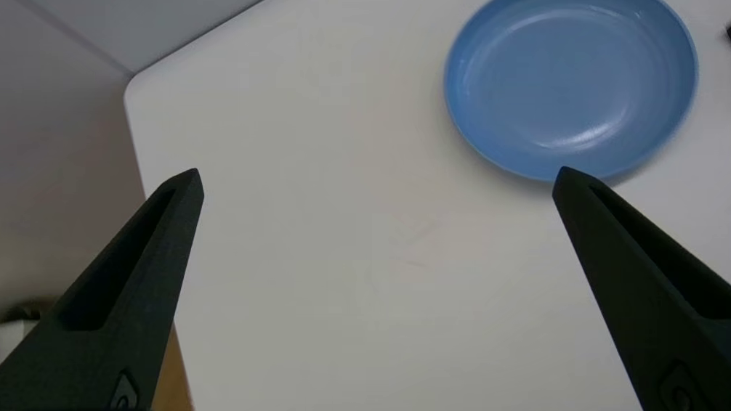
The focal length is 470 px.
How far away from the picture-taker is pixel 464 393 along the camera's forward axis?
1.270 feet

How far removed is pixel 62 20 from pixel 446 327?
486 millimetres

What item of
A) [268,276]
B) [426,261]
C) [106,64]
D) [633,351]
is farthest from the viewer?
[106,64]

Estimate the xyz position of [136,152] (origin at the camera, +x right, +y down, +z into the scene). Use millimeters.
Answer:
(-273, -64, 547)

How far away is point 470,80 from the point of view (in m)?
0.443

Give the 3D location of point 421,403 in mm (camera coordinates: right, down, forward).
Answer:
(47, 166, 394)

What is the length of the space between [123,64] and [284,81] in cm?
20.6

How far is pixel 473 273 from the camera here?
0.409 meters

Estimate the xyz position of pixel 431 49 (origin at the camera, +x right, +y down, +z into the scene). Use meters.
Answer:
(0.067, -0.157, 0.474)

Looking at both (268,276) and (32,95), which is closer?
(268,276)

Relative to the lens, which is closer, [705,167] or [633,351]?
[633,351]

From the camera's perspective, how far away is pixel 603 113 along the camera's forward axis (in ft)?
1.342

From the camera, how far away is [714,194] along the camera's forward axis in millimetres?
375

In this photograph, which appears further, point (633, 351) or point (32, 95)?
point (32, 95)

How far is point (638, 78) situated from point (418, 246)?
0.238m

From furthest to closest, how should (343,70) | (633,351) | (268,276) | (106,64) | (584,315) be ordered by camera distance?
(106,64) → (343,70) → (268,276) → (584,315) → (633,351)

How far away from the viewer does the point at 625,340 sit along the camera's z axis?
9.5cm

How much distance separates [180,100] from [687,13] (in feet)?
1.705

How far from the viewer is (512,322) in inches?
15.39

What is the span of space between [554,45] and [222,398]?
1.490 ft

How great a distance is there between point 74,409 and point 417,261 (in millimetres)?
376

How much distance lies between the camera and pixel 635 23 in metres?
0.417

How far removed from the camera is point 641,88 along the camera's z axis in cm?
40.5
